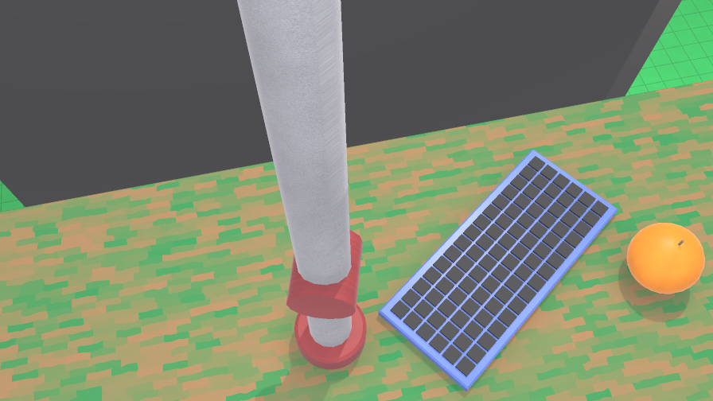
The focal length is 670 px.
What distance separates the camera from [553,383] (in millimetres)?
738

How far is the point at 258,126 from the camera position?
4.459 feet

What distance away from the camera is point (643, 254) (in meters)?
0.748

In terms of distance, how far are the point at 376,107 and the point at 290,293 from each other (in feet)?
2.871

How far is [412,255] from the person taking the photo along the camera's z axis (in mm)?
809

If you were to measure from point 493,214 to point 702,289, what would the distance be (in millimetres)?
259

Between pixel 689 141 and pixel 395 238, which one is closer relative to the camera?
pixel 395 238

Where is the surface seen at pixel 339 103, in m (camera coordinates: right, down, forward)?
(-0.009, -0.052, 0.356)

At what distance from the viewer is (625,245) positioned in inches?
32.19

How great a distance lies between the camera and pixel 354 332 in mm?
728

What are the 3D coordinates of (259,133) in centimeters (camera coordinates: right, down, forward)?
(-20.2, -13.9, 137.9)

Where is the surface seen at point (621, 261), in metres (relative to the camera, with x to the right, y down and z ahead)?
(0.322, 0.074, 0.808)

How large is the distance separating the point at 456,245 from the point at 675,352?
27.2cm

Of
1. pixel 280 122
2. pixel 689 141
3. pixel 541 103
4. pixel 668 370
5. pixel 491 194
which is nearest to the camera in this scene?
pixel 280 122

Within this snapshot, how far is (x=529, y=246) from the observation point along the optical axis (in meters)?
0.798

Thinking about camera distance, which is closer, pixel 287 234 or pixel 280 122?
pixel 280 122

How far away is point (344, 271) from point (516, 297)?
29.2 centimetres

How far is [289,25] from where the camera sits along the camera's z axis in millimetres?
284

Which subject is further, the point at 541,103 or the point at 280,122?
the point at 541,103

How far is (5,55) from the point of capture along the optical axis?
3.432ft

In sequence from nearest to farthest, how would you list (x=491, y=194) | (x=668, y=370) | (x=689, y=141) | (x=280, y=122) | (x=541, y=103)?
(x=280, y=122) < (x=668, y=370) < (x=491, y=194) < (x=689, y=141) < (x=541, y=103)

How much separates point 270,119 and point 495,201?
1.702 ft

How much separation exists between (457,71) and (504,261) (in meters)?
0.648
